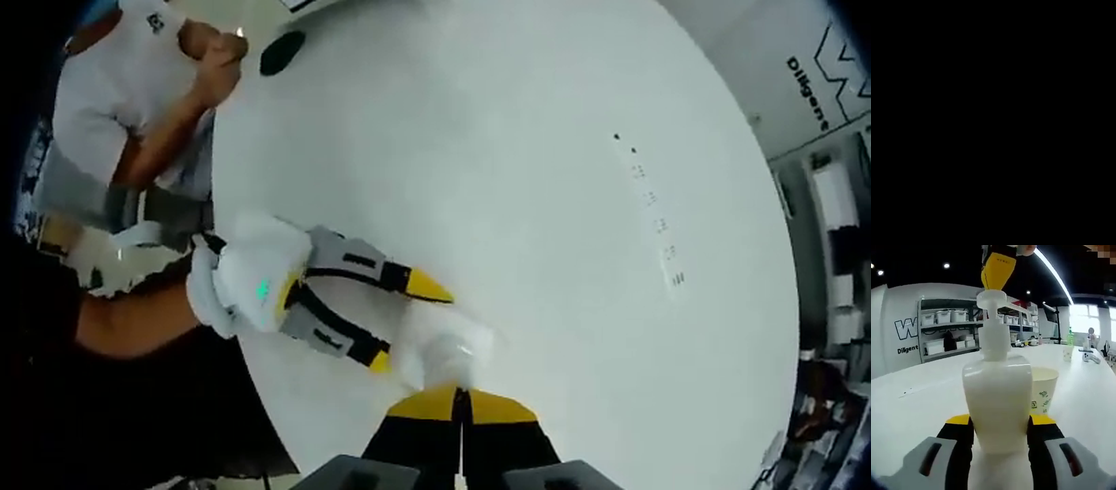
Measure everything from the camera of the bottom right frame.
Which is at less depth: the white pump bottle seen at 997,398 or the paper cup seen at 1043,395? white pump bottle
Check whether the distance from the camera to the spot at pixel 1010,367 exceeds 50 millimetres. yes
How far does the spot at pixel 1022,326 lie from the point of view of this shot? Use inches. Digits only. 147
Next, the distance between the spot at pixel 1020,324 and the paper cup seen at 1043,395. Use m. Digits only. 3.86
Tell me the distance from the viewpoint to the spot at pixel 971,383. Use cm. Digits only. 8
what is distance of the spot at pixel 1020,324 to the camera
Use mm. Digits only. 3561
